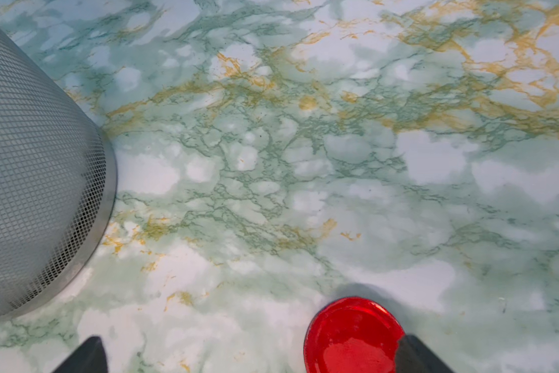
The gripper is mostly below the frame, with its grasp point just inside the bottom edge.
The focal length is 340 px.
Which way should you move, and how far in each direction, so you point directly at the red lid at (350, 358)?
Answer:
0.063 meters to the right, 0.099 meters down.
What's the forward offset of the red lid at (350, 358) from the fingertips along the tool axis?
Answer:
0.069 meters.
